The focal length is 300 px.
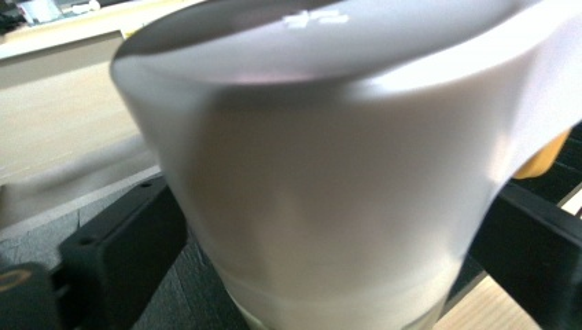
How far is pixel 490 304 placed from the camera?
0.233 metres

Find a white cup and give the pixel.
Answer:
(330, 186)
